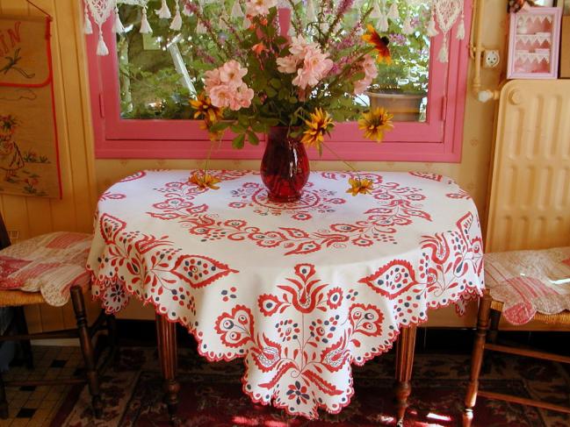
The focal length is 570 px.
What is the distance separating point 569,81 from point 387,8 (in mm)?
701

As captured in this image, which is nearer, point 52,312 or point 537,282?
point 537,282

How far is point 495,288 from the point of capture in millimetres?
1785

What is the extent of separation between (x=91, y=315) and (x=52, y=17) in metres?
1.23

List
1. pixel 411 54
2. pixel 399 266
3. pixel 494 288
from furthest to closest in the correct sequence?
pixel 411 54, pixel 494 288, pixel 399 266

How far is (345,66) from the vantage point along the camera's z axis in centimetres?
164

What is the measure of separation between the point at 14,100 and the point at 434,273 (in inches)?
66.2

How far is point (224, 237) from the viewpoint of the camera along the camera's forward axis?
4.92 feet

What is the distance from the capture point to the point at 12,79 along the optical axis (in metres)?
2.14

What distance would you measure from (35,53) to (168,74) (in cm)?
49

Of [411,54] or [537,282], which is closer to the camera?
[537,282]

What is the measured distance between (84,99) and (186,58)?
1.39ft

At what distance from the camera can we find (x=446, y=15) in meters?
1.99

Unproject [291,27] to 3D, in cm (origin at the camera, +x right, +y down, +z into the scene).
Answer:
(2, -68, 208)

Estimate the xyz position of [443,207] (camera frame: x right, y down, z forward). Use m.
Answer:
(0.48, -0.02, 1.74)

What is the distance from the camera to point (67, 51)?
2.15 meters

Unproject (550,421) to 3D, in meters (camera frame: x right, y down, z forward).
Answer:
(0.92, 0.72, 1.97)

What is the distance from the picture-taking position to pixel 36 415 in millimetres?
2014

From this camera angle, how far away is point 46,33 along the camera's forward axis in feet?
6.91

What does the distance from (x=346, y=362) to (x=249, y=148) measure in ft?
3.64

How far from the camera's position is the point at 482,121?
7.17ft

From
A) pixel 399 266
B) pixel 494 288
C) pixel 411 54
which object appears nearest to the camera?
pixel 399 266

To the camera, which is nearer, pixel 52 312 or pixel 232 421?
pixel 232 421
